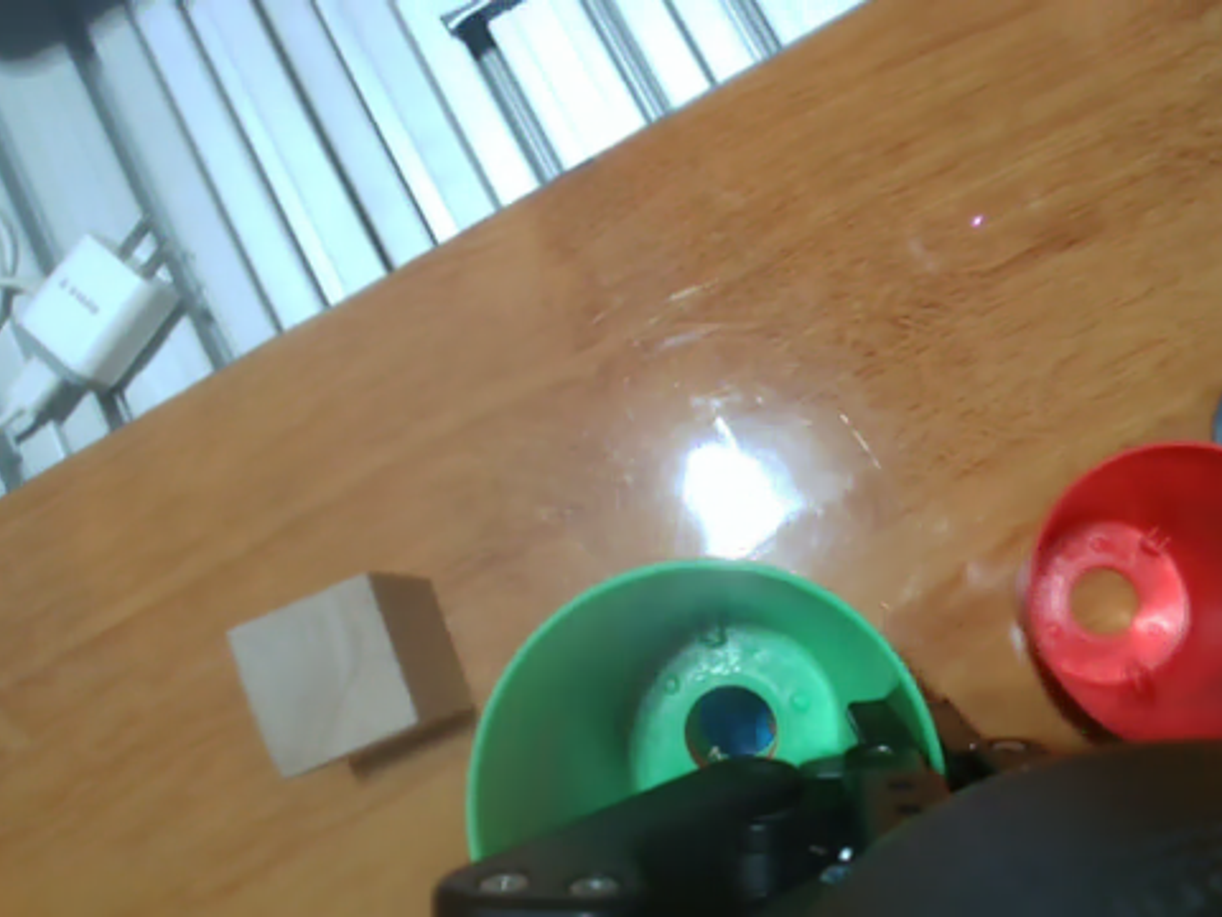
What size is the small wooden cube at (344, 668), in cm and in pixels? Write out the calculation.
Real span ≈ 6.5 cm
Opposite edges: (250, 704), (445, 631)
Span in pixels = sqrt((445 - 250)^2 + (704 - 631)^2) = 208 px
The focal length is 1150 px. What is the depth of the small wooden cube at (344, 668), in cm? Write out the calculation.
Depth = focal length * real span / span in pixels = 1150 * 6.5 / 208 = 35.9 cm
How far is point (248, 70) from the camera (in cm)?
44.0
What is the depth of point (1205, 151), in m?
0.39
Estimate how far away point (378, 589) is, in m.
0.35
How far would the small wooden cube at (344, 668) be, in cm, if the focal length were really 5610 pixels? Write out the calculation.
Depth = focal length * real span / span in pixels = 5610 * 6.5 / 208 = 175.3 cm
